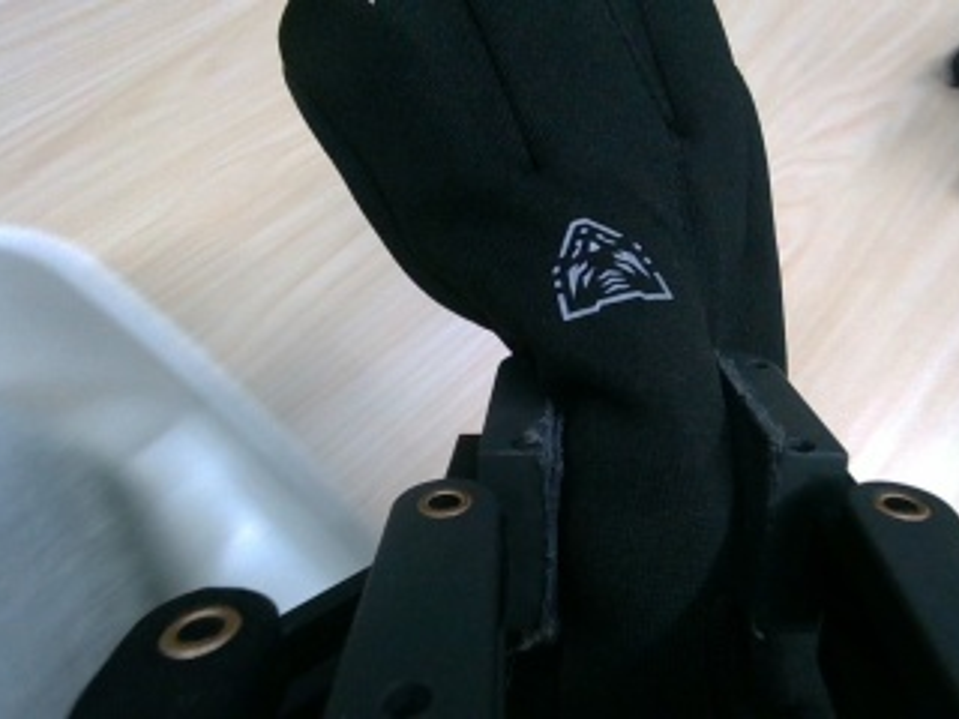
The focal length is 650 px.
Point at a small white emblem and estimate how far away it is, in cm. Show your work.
Pixel: (609, 271)
Edge pixels: (552, 275), (646, 254)
Apparent size = √((646 - 552)² + (275 - 254)²) = 96 px
Real size ≈ 1.3 cm
Depth = focal length × real size / apparent size = 650 × 1.3 / 96 = 8.8 cm
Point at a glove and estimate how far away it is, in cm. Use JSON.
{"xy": [540, 166], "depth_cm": 9.1}
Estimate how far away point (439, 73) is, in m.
0.090
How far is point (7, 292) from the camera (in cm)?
19.8
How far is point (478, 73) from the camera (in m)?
0.091
